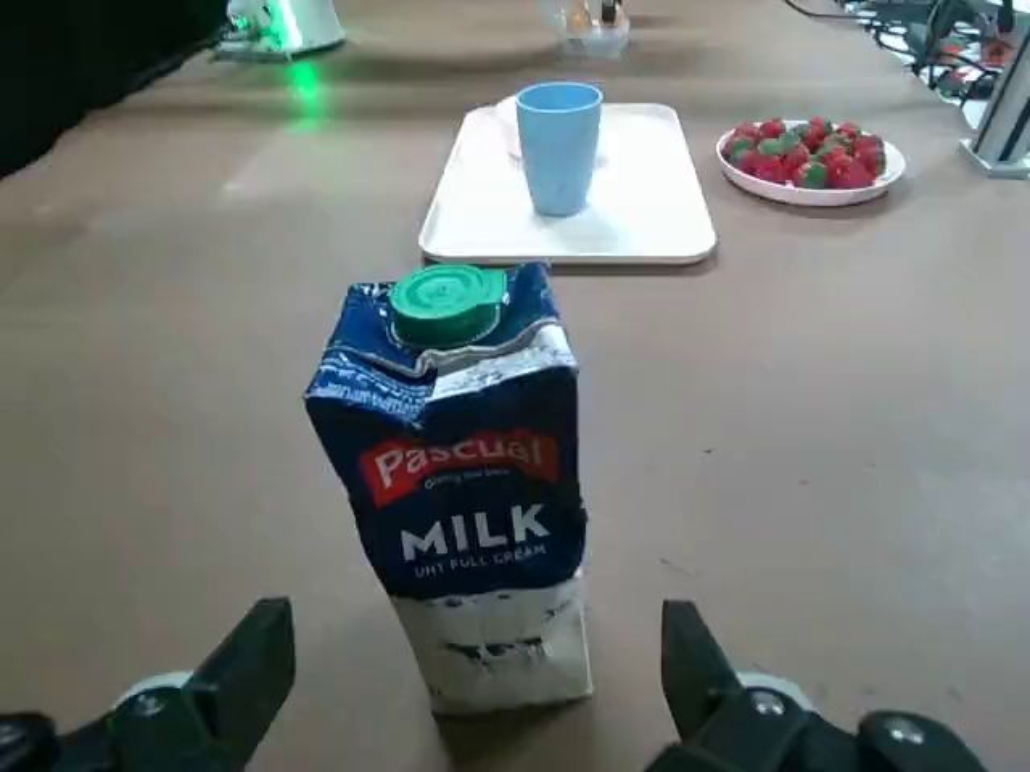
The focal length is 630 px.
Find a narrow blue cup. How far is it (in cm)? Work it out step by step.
Location: (559, 113)
Opposite edges: (560, 82), (560, 216)
Size in the image = 216 - 82 = 134 px
True size: about 12.1 cm
Depth = focal length * true size / size in the image = 630 * 12.1 / 134 = 56.9 cm
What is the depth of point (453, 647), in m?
0.23
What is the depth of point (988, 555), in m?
0.32
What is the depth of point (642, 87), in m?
0.89
